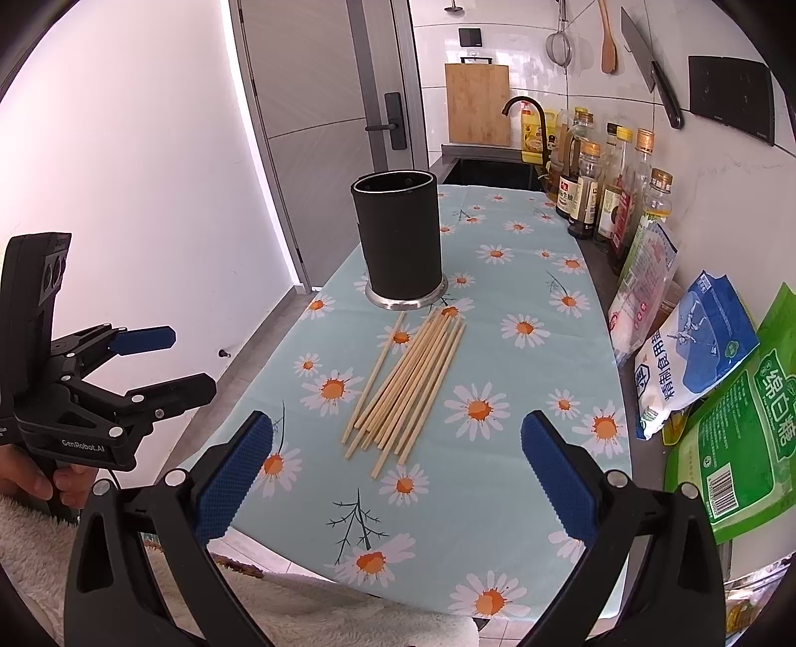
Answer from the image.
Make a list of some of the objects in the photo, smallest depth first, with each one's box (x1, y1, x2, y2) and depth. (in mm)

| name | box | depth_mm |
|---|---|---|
| black cylindrical container | [351, 170, 444, 309] | 326 |
| glass sauce bottle | [595, 126, 634, 251] | 420 |
| glass sauce bottle | [568, 141, 600, 238] | 492 |
| wooden cutting board | [445, 64, 511, 146] | 907 |
| black sink | [440, 158, 544, 192] | 1058 |

